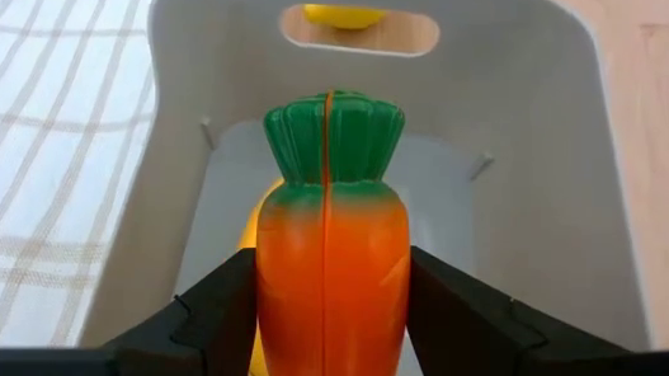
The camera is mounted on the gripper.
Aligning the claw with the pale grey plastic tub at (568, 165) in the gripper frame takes 3.1 inches to the right and 0.7 inches up.
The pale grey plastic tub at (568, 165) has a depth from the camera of 5.0 inches.
